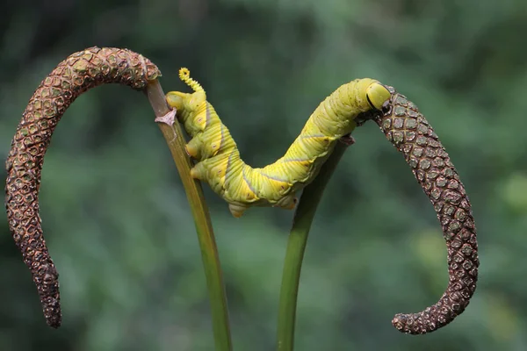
To grasp the brown seed pod @ column 39, row 139, the gripper must open about 1.0cm.
To grasp the green plant stem @ column 299, row 249, the gripper must open about 0.6cm.
In this image, the depth of the brown seed pod @ column 39, row 139 is roughly 33.2cm.
